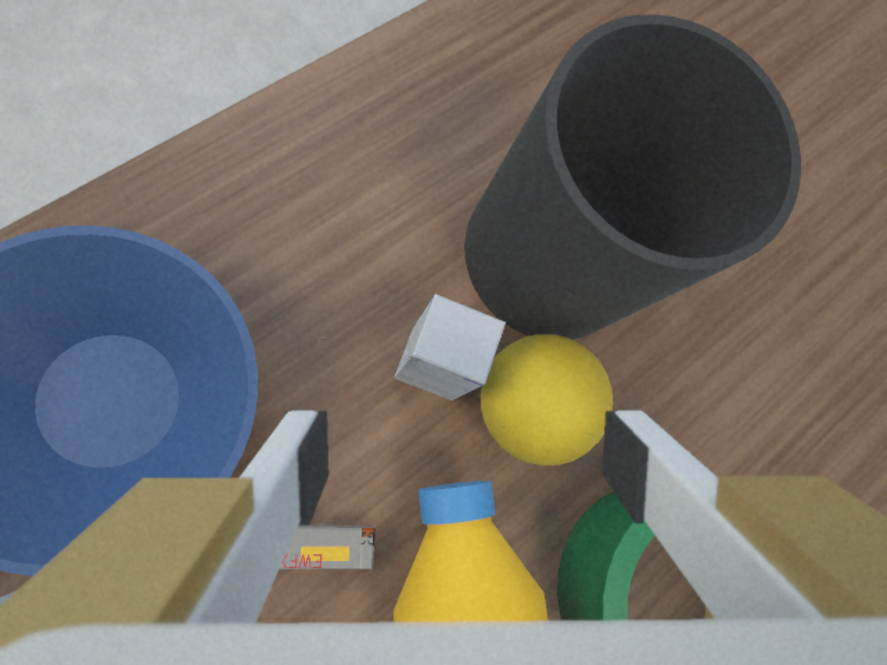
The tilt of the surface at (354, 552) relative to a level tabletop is 0°.
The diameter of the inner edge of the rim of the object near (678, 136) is 3 inches.
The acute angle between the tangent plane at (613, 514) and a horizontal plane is 90°.
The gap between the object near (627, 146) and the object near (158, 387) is 4 inches.
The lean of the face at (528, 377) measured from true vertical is 54°.
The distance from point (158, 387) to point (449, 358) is 5 inches.
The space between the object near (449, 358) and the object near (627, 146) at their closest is 1 inch.
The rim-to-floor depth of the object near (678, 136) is 4 inches.
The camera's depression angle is 74°.
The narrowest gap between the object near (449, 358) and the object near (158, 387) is 2 inches.
